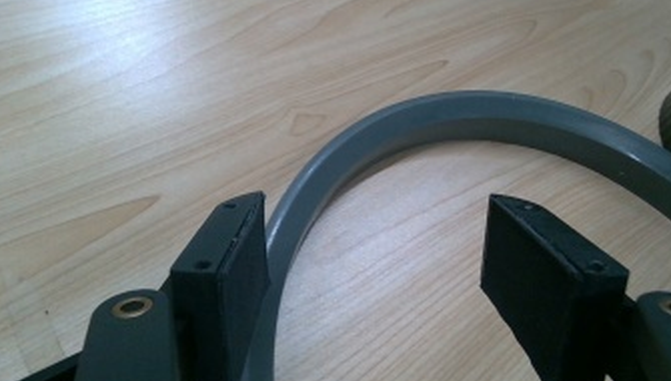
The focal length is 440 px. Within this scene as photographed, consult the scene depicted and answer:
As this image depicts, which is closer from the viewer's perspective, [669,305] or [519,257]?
[669,305]

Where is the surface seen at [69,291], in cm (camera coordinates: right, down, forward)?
(-8.7, 3.3, 14.0)

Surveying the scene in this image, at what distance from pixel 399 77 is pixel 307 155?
79mm

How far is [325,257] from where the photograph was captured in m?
0.17

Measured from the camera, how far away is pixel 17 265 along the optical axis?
141 millimetres

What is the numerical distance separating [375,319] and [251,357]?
5.5 centimetres

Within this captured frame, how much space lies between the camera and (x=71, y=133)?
0.569 ft

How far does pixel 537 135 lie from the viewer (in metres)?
0.22

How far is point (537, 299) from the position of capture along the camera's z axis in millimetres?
80

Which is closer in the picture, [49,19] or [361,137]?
[361,137]

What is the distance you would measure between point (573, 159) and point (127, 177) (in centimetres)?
21.3

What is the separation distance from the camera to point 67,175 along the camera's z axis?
16.3 cm

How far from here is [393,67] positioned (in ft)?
0.79

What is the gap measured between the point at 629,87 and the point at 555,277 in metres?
0.27

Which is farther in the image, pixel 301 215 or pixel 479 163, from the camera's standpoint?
pixel 479 163

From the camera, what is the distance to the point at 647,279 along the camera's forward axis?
194mm

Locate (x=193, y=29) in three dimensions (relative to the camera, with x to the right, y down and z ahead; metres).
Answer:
(-0.072, -0.082, 0.223)

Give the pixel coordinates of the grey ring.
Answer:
[515, 129]
